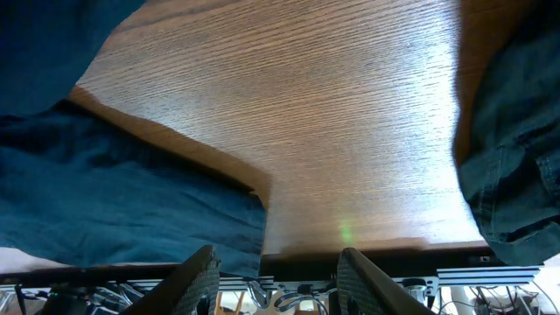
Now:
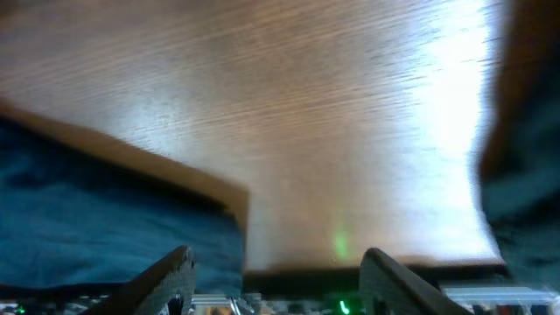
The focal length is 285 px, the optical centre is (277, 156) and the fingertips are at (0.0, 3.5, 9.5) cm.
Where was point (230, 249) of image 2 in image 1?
[252, 230]
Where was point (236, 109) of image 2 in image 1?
[265, 103]
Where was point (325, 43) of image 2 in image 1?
[333, 54]
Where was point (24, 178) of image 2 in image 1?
[103, 159]
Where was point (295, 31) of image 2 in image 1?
[312, 46]
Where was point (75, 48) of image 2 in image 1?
[154, 56]
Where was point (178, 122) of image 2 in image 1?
[220, 113]
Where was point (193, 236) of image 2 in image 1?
[221, 218]
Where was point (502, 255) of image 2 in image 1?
[484, 237]
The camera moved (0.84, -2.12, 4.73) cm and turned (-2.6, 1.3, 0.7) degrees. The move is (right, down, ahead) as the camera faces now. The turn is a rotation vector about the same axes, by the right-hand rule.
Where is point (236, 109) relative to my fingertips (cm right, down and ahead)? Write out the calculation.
Match in image 1: (265, 103)
Lens distortion: small
Without the rotation = (265, 103) rotated by (2.6, -1.3, -0.7) degrees = (258, 90)
Disparity in x = 258 - 236 = 22 px
Pixels from centre = 258 - 277 = -19 px
Depth = (focal length × move right - pixels from centre × move ahead) / disparity = (285 × 0.84 - (-19) × 4.73) / 22 = (239.4 - (-89.87)) / 22 = 329.27 / 22 = 15.0 cm
Right of the camera = (x - centre x) × depth / focal length = (236 - 277) × 15.0 / 285 = -2.2 cm
Down from the camera = (y - centre y) × depth / focal length = (109 - 156) × 15.0 / 285 = -2.5 cm
From the fingertips = (right, down, depth) - fingertips = (-2.2, -2.5, 15.0) - (0.0, 3.5, 9.5) = (-2.2, -6.0, 5.5) cm
Between the fingers? no
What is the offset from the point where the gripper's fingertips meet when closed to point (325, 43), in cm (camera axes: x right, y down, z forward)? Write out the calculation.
Match in image 1: (333, 54)
Lens distortion: small
Without the rotation = (333, 54) rotated by (2.6, -1.3, -0.7) degrees = (326, 39)
Disparity in y = 39 - 43 = -4 px, too small to triangulate
Depth by eye ≈ 11.7 cm
Right of the camera = (x - centre x) × depth / focal length = (325 - 277) × 11.7 / 285 = 2.0 cm
Down from the camera = (y - centre y) × depth / focal length = (43 - 156) × 11.7 / 285 = -4.6 cm
From the fingertips = (right, down, depth) - fingertips = (2.0, -4.6, 11.7) - (0.0, 3.5, 9.5) = (2.0, -8.1, 2.2) cm
Between the fingers? no
